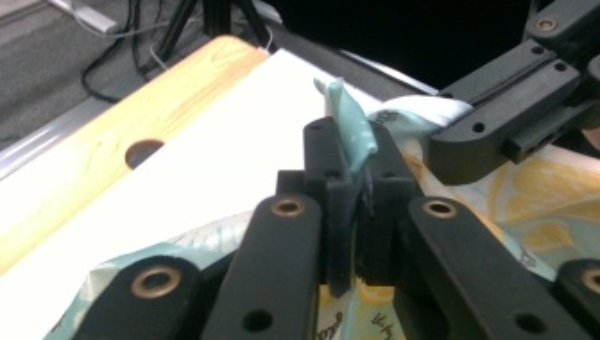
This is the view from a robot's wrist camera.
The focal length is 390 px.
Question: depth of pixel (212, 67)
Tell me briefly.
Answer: From the lens, pixel (212, 67) is about 0.562 m away.

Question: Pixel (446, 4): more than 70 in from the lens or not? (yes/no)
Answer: no

